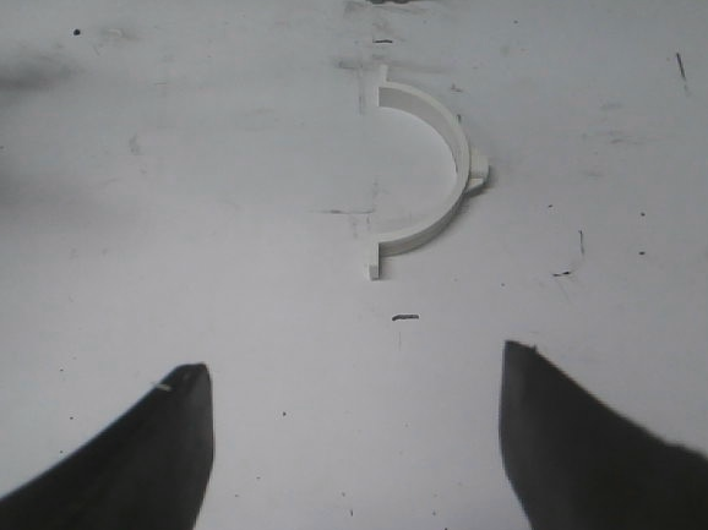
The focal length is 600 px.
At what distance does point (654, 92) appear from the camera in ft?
1.36

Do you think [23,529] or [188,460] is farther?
[188,460]

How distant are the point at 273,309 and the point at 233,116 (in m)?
0.15

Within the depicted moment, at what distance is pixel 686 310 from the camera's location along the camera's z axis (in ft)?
1.16

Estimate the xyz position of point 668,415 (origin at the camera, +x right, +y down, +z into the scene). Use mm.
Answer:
(168, 80, 330)

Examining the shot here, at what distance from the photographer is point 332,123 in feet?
1.36

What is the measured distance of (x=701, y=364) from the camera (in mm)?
341

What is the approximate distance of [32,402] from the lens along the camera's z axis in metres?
0.35

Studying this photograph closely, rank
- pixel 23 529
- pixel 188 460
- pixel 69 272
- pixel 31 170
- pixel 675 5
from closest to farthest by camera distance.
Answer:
pixel 23 529, pixel 188 460, pixel 69 272, pixel 31 170, pixel 675 5

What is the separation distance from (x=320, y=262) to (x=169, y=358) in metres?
0.10

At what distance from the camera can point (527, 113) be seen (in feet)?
1.35

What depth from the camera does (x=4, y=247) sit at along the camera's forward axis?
384 mm

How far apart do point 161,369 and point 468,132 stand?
0.25 m

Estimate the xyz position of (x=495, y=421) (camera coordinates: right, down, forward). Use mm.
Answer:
(76, 85, 332)

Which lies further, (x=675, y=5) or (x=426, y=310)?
(x=675, y=5)

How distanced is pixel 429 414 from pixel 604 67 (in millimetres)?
274

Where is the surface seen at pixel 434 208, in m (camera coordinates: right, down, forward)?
(0.052, -0.036, 0.386)

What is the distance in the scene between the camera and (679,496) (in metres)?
0.07

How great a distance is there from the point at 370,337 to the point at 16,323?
0.21 metres

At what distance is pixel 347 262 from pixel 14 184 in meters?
0.23

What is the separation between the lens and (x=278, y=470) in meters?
0.33

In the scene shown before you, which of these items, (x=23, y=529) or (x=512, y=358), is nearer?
(x=23, y=529)

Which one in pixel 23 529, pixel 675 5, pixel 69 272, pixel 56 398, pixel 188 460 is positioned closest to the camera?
pixel 23 529
